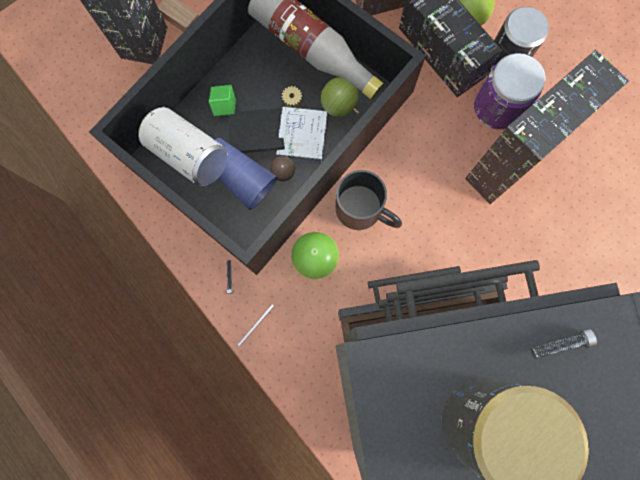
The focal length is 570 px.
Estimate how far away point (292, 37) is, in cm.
84.8
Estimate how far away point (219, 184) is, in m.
0.913
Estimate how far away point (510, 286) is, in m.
0.881
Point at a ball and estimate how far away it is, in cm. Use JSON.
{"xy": [282, 168], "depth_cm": 87.7}
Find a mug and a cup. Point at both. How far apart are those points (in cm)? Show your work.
Mug: at (363, 201), depth ~ 90.5 cm
Cup: at (245, 177), depth ~ 83.0 cm
Difference in the image plane ~ 18.2 cm
Depth difference = 90.5 - 83.0 = 7.5 cm
Distance = sqrt(difference in the image plane**2 + depth difference**2) = sqrt(18.2**2 + 7.5**2) = 19.7 cm
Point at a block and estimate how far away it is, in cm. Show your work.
Pixel: (222, 100)
Edges: (221, 86), (223, 114)
Span in pixels = sqrt((223 - 221)**2 + (114 - 86)**2) = 28 px
True span ~ 4.4 cm
Distance = focal length * true span / span in pixels = 570 * 4.4 / 28 = 89.6 cm
